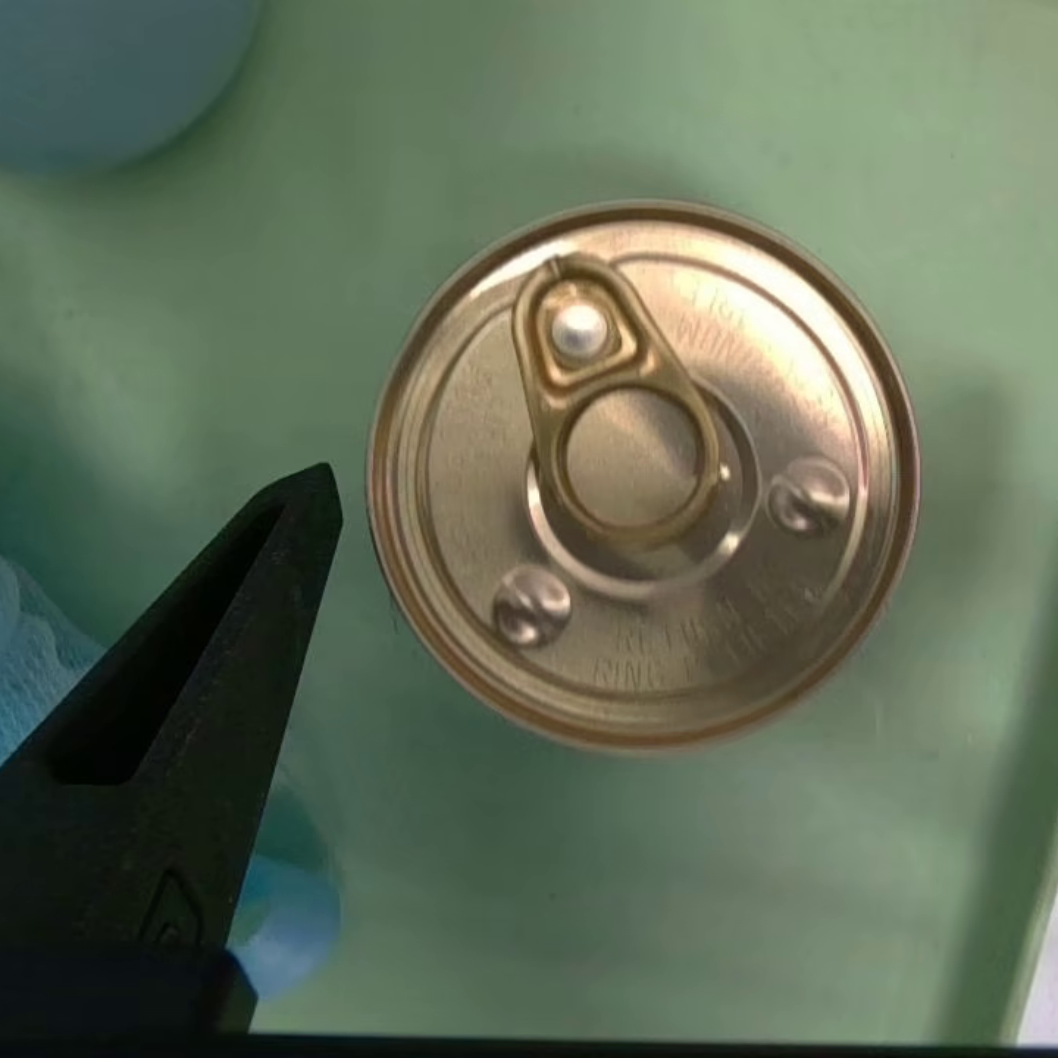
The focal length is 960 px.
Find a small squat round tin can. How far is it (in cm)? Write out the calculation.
Pixel: (645, 443)
Endpoints: (520, 722), (766, 231)
Apparent size = sqrt((766 - 520)^2 + (722 - 231)^2) = 549 px
Physical size ≈ 6.7 cm
Depth = focal length * physical size / apparent size = 960 * 6.7 / 549 = 11.7 cm
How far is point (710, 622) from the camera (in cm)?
11.9
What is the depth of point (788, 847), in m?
0.16
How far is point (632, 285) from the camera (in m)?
0.11
